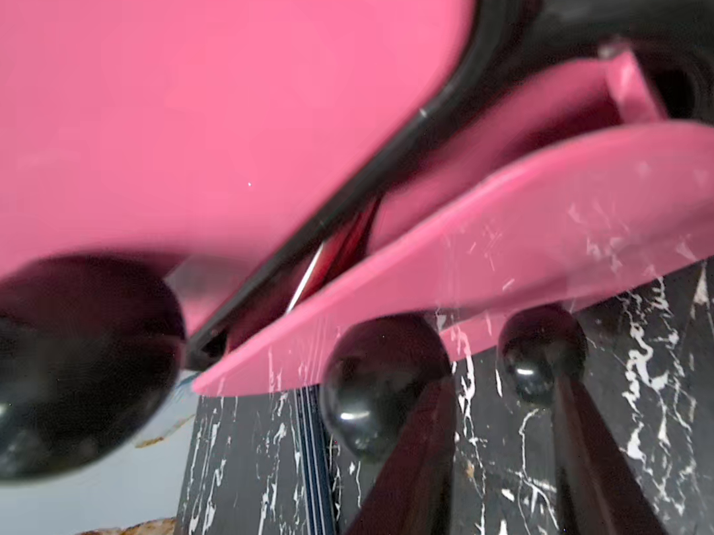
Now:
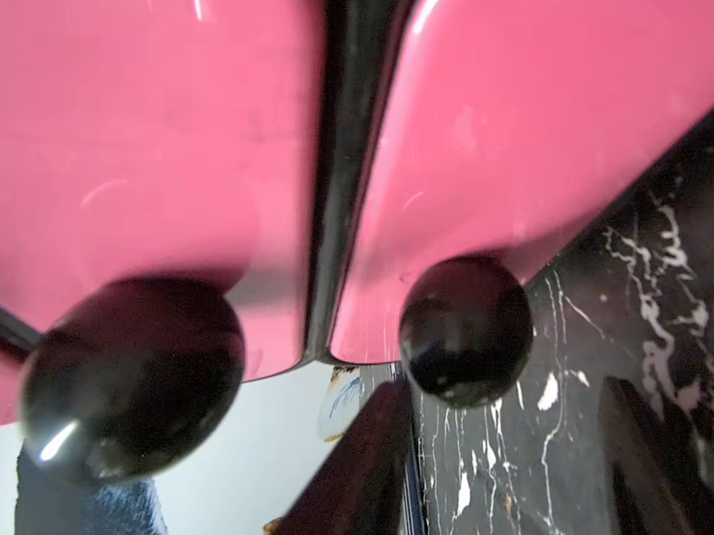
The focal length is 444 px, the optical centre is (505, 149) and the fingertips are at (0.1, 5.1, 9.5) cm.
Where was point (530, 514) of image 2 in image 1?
[499, 472]
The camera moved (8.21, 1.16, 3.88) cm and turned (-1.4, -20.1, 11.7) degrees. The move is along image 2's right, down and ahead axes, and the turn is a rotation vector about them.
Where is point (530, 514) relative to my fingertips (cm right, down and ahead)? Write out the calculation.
In image 1: (499, 472)
Lens distortion: small
Without the rotation = (499, 472) rotated by (1.4, 20.1, -11.7) degrees = (730, 460)
Parallax in x = 730 - 530 = 200 px
Pixels from centre = 730 - 505 = 225 px
Depth = (focal length · move right - pixels from centre · move ahead) / parallax = (444 · 8.21 - 225 · 3.88) / 200 = (3645.24 - 873) / 200 = 2772.24 / 200 = 13.9 cm
Right of the camera ≈ 0.8 cm
Down from the camera ≈ 10.7 cm
From the fingertips = (right, down, depth) - fingertips = (0.8, 10.7, 13.9) - (0.1, 5.1, 9.5) = (0.7, 5.6, 4.4) cm
Between the fingers? no
